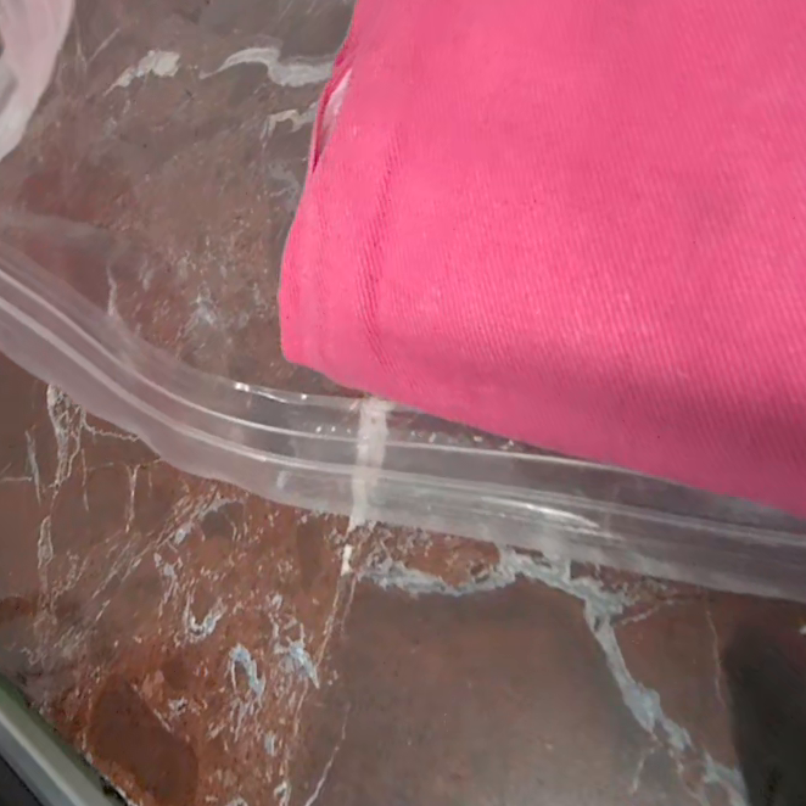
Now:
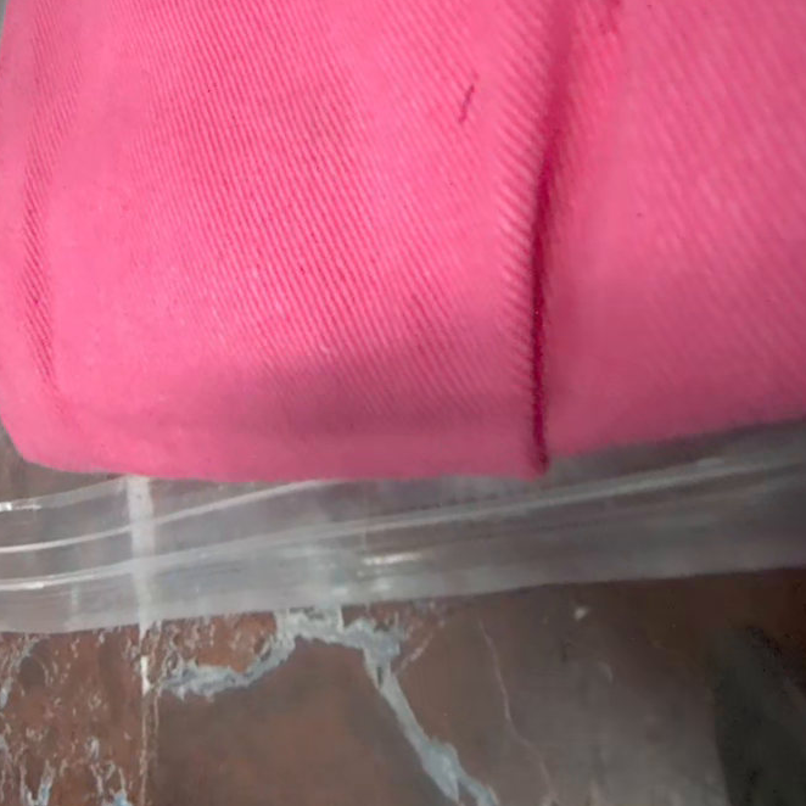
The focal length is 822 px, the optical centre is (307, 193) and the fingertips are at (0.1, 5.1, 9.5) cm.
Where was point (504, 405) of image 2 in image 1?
out of view
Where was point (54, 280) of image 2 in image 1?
[396, 232]
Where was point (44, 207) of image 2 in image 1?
[402, 173]
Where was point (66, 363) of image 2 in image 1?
[392, 301]
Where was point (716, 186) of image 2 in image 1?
out of view
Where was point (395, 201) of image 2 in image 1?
[774, 289]
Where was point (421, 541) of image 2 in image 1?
[666, 536]
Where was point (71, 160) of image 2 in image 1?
[442, 145]
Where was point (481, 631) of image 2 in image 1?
[706, 617]
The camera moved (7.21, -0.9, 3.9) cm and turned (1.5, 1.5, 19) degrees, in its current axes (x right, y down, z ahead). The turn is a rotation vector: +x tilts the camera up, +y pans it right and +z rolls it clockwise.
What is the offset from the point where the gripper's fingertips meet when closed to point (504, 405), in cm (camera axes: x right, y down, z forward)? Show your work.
In image 1: out of view, so can't triangulate
Depth ≈ 10.3 cm
Right of the camera ≈ 2.5 cm
Down from the camera ≈ 2.5 cm
Offset = (right, down, depth) − fingertips = (2.5, 2.5, 10.3) − (0.1, 5.1, 9.5) = (2.4, -2.6, 0.8) cm
If I closed now, would that point be between the fingertips? no
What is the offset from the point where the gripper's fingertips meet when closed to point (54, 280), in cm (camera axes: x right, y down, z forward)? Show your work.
In image 1: (396, 232)
Lens distortion: small
Corrected for the turn = (396, 232) rotated by (-1.5, -1.5, -19) degrees = (386, 226)
Parallax in x = 386 − 54 = 332 px
Pixels from centre = 386 − 307 = 79 px
Depth = (focal length × move right − pixels from centre × move ahead) / parallax = (822 × 7.21 − 79 × 3.9) / 332 = (5926.62 − 308.1) / 332 = 5618.52 / 332 = 16.9 cm
Right of the camera = (x − centre x) × depth / focal length = (54 − 307) × 16.9 / 822 = -5.2 cm
Down from the camera = (y − centre y) × depth / focal length = (280 − 193) × 16.9 / 822 = 1.8 cm
Offset = (right, down, depth) − fingertips = (-5.2, 1.8, 16.9) − (0.1, 5.1, 9.5) = (-5.3, -3.3, 7.4) cm
If I closed now, would that point be between the fingertips? no
